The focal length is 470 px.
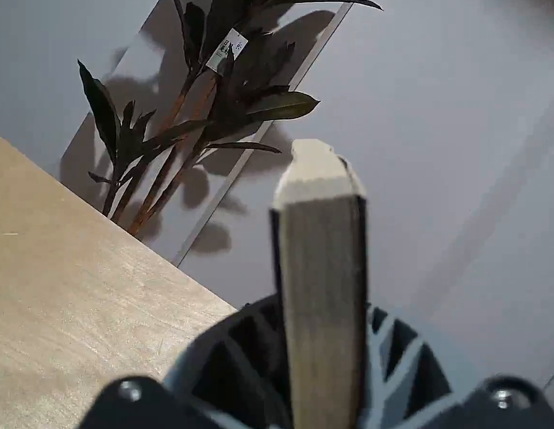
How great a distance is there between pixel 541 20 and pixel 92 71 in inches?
64.01

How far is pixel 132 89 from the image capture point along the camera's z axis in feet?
4.878

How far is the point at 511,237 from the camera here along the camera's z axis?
1428 mm

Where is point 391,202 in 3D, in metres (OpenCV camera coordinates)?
(0.403, -0.037, 1.647)

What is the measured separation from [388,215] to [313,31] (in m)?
0.695

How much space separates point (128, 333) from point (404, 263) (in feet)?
4.678

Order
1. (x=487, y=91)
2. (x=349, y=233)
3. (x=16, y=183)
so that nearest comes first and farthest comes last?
(x=349, y=233)
(x=16, y=183)
(x=487, y=91)

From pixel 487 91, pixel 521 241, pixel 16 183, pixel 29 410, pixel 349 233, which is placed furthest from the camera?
pixel 487 91

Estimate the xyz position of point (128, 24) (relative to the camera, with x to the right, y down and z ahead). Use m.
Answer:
(-0.540, -0.666, 1.625)

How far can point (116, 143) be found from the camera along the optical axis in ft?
4.297

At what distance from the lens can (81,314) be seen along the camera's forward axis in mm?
362

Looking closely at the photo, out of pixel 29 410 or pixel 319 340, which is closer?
pixel 319 340

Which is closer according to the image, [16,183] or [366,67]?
[16,183]

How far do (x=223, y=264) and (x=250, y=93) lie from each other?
2.221 feet

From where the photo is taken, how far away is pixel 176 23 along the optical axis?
143.2 centimetres

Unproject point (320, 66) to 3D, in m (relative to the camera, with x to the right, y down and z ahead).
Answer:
(0.142, -0.516, 1.596)

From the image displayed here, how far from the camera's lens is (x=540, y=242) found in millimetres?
1419

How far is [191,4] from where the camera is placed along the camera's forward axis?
1.379 metres

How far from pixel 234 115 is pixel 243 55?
178 millimetres

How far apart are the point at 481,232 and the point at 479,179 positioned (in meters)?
0.210

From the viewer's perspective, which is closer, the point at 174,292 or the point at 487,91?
the point at 174,292

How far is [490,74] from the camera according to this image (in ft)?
5.002

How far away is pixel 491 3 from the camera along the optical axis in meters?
1.482
